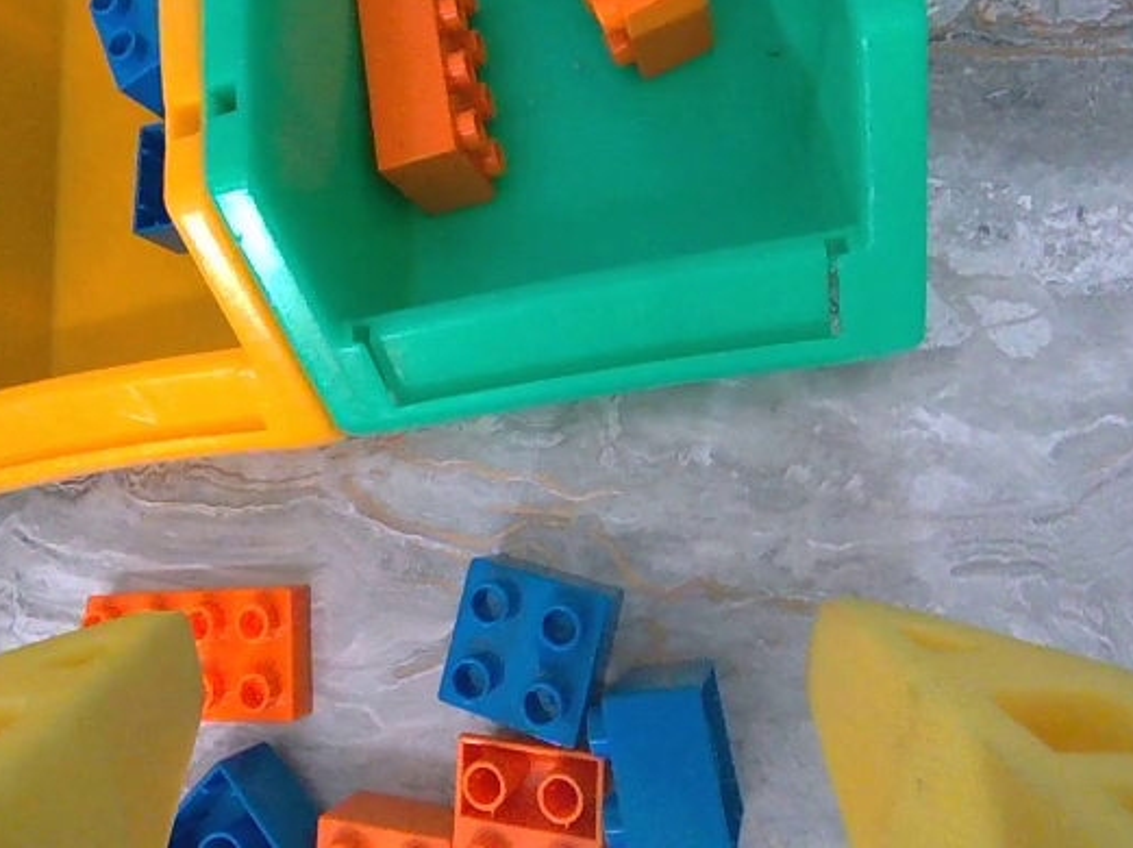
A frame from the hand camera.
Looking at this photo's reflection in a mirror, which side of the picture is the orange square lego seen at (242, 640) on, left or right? right
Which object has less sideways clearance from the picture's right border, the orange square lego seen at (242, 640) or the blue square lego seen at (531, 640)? the blue square lego
